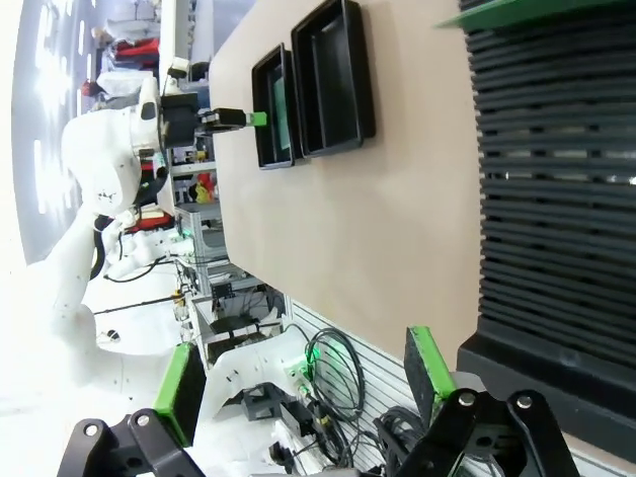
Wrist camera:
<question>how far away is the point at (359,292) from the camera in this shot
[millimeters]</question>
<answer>478 mm</answer>
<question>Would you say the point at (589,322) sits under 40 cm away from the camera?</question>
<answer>Yep</answer>
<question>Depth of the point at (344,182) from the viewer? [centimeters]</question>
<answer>46.5 cm</answer>
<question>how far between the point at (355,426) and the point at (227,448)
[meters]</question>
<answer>2.956 m</answer>
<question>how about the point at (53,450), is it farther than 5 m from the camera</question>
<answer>Nope</answer>
